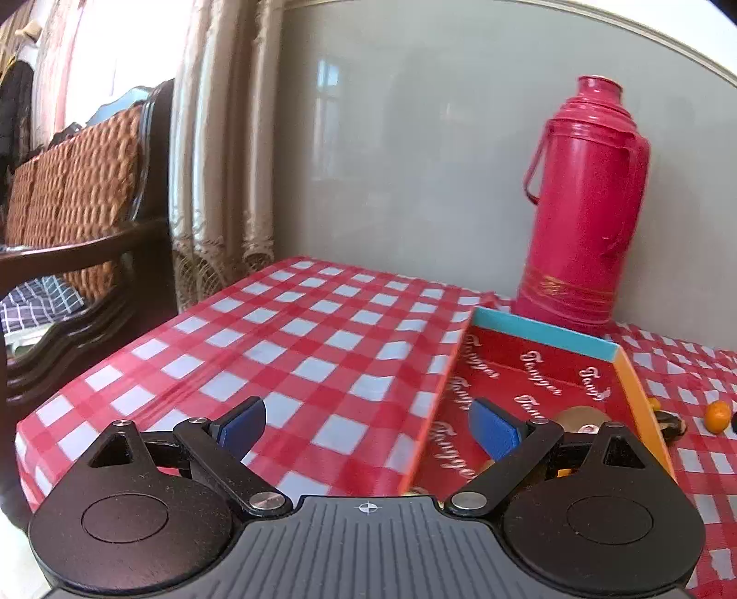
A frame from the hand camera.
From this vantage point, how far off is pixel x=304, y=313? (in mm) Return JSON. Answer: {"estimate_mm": 414}
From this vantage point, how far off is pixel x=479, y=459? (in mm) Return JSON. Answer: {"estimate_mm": 224}
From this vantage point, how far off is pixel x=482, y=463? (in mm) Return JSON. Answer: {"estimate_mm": 221}
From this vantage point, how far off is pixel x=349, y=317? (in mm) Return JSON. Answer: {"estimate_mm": 415}
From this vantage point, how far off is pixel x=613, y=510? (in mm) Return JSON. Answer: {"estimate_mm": 48}
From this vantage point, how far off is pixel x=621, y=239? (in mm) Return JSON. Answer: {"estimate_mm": 311}
